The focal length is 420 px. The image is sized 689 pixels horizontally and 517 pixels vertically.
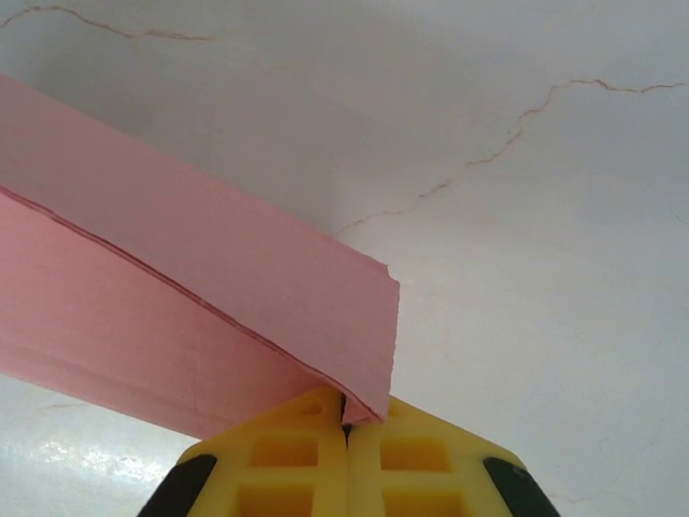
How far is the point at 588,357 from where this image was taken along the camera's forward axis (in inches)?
8.45

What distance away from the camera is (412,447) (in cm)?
7.1

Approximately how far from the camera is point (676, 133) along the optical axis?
216 millimetres

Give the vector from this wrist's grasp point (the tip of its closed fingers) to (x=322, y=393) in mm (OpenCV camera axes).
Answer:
(-5, -6, -8)

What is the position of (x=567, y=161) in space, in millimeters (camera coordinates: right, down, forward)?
(112, -48, 208)

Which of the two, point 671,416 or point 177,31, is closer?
point 177,31

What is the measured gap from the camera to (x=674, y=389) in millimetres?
223

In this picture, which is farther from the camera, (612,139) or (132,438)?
(612,139)

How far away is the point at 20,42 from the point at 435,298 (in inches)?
8.22

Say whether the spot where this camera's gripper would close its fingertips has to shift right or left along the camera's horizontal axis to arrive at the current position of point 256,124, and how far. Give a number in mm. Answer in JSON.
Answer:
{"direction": "left", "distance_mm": 39}

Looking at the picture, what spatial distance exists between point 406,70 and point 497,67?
45 mm

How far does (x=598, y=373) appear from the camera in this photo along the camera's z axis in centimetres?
21.6

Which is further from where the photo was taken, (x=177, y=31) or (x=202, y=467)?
(x=177, y=31)

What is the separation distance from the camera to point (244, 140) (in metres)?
0.19

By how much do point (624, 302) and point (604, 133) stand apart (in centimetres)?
8.7

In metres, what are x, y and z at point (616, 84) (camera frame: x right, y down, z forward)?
(0.137, -0.087, 0.210)

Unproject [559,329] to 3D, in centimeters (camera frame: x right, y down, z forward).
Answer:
(10.9, 3.6, 21.2)

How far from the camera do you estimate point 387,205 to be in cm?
19.7

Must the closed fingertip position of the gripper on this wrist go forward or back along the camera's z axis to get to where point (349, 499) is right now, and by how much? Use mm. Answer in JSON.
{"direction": "back", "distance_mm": 38}

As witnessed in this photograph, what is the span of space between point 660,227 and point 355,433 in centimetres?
22.4

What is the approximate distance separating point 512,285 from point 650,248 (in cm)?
7.9

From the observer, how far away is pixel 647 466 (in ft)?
0.73

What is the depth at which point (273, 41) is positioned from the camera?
7.32 inches

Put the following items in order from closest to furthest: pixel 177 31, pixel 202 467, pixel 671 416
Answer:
pixel 202 467 < pixel 177 31 < pixel 671 416

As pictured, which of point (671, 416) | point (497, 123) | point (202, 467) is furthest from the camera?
point (671, 416)

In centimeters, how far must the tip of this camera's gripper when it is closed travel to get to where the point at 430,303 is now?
11.6

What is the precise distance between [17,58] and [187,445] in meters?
0.18
